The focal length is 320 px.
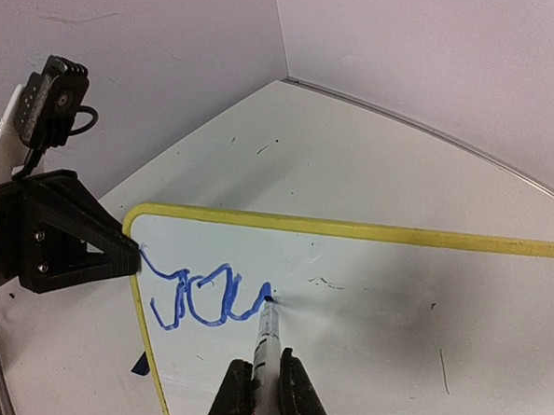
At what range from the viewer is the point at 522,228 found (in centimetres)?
33.0

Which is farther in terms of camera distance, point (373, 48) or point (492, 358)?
point (373, 48)

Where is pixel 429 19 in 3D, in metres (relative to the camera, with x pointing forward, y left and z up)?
(0.385, -0.228, 0.278)

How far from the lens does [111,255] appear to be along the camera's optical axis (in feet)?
0.538

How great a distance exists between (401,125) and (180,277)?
0.455 metres

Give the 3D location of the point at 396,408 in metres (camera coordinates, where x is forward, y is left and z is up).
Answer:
(0.146, -0.067, -0.110)

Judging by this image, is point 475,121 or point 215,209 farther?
point 475,121

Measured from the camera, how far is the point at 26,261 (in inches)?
6.00

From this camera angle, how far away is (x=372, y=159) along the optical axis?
450 millimetres

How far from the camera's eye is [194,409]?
0.202m

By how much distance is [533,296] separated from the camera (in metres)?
0.107

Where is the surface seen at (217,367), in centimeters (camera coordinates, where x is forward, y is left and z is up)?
(17.7, 3.5, -9.8)

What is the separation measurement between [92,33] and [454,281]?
1.713 feet

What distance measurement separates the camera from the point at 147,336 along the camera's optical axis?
19.1cm

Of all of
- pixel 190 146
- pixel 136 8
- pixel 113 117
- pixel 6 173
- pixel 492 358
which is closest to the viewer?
pixel 492 358

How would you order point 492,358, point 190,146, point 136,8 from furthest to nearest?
point 190,146 → point 136,8 → point 492,358

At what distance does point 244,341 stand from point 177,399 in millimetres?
100

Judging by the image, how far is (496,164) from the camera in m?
0.423

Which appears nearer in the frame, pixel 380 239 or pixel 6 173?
pixel 380 239

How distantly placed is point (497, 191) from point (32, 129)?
1.655 ft

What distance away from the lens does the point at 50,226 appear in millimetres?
160

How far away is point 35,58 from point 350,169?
48.3 centimetres

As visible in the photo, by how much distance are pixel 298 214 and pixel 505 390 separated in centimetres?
30.9
